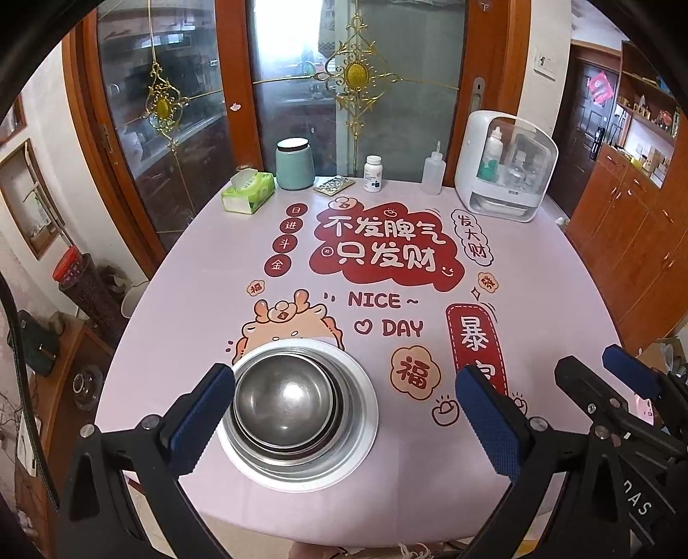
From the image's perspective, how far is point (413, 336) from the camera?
1.384 feet

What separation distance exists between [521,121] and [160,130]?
3.872 feet

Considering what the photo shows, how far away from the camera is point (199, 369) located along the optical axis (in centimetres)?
37.8

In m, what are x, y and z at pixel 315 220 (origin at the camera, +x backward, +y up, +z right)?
(-0.625, 0.174, -0.065)

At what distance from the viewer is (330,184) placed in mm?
735

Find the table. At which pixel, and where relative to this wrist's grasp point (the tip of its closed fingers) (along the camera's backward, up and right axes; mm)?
(193,310), offset (-323, -1, -287)

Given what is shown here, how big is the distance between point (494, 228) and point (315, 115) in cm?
61.0

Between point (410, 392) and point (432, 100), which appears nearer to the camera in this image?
point (410, 392)

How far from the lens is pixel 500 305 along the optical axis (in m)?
0.459

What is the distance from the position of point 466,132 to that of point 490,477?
77.2cm

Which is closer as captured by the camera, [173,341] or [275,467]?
[275,467]

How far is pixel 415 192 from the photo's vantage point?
723 millimetres

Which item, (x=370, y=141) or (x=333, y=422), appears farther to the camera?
(x=370, y=141)

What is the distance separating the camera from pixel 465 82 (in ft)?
1.666

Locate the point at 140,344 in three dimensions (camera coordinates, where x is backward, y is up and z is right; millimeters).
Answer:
(-400, -102, -393)

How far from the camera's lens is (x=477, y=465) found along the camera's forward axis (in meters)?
0.281

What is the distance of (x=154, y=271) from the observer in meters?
1.205

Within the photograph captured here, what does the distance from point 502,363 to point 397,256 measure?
301mm
